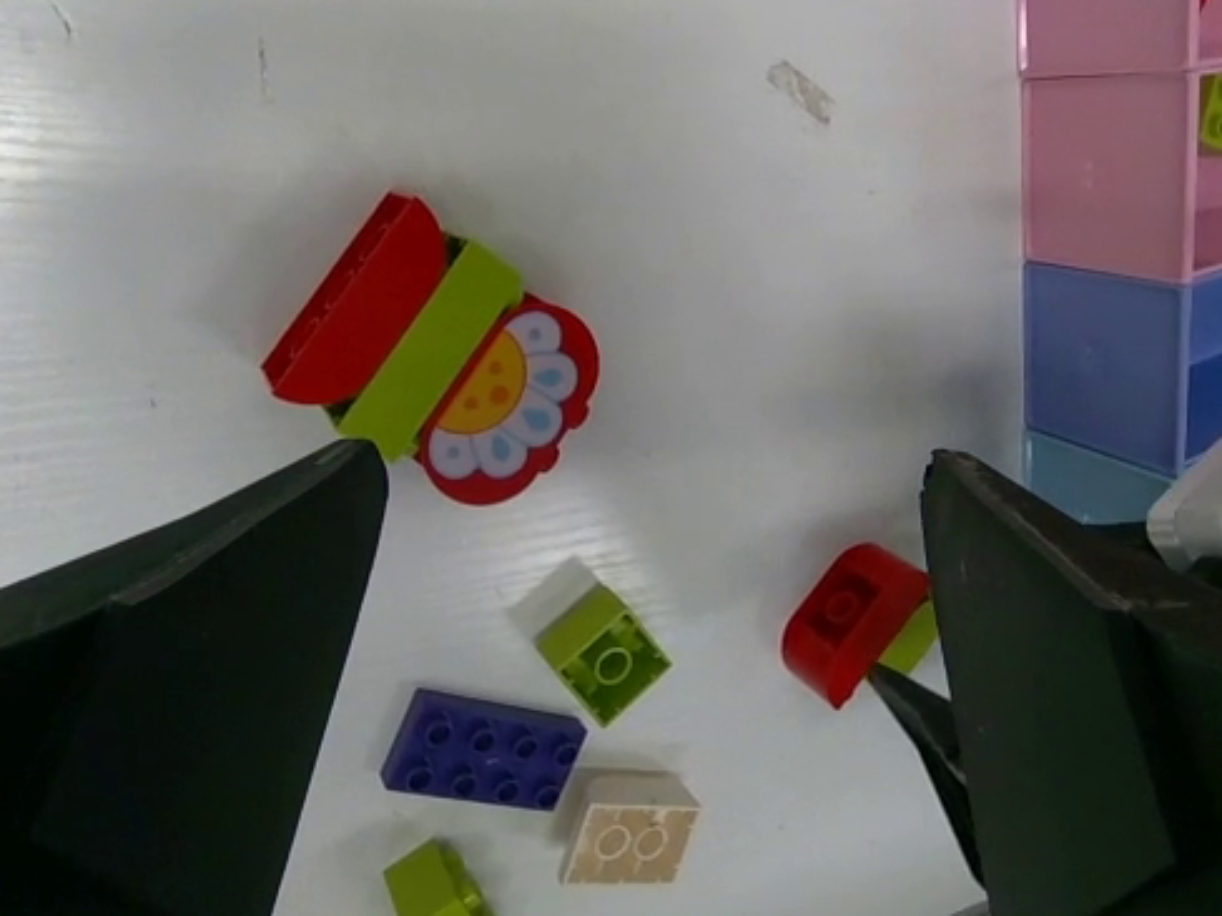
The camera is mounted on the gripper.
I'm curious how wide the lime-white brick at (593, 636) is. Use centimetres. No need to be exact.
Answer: Approximately 4 centimetres
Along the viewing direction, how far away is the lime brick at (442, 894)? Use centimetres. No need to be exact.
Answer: Approximately 31 centimetres
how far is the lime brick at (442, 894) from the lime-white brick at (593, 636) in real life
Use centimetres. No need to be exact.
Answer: Approximately 9 centimetres
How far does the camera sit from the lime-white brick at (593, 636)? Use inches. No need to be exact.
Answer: Approximately 13 inches
